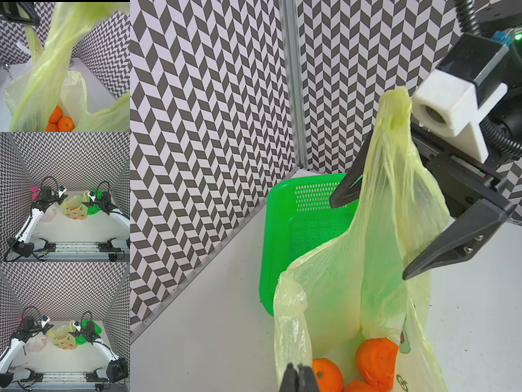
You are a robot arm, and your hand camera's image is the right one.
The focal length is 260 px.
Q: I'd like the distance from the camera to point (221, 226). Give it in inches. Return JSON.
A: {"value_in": 25}
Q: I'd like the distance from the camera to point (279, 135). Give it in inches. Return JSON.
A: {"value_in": 31}
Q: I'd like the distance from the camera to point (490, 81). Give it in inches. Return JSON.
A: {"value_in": 7}
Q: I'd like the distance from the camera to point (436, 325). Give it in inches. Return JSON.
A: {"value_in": 19}
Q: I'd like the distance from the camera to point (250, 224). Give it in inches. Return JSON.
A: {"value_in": 27}
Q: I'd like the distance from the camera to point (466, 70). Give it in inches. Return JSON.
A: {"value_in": 7}
